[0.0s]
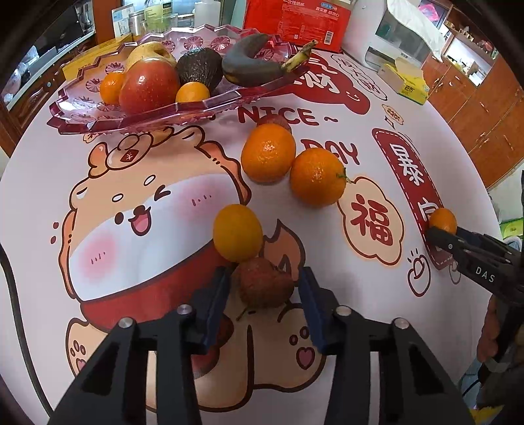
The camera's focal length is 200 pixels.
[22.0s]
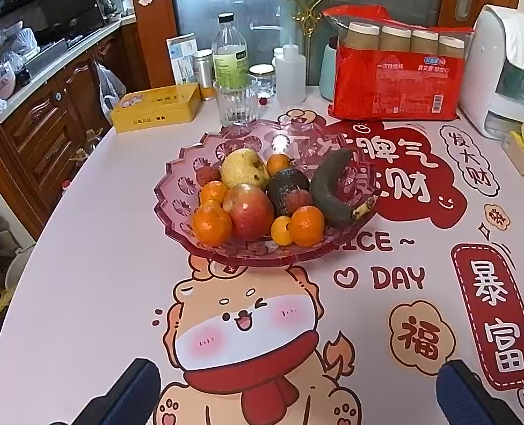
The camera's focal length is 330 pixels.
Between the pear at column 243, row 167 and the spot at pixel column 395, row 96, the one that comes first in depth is the pear at column 243, row 167.
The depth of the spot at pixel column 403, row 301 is 34.4cm.
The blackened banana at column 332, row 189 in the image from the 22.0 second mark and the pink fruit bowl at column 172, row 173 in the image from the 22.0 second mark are 20.9cm apart.
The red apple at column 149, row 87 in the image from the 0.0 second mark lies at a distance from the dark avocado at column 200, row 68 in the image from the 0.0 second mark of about 5.9cm.
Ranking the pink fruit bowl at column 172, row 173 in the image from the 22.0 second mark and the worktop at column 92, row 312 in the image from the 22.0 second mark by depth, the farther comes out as the pink fruit bowl.
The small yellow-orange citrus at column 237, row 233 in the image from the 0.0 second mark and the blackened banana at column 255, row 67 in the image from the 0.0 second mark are 13.9cm apart.
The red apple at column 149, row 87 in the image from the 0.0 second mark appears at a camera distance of 12.4cm.
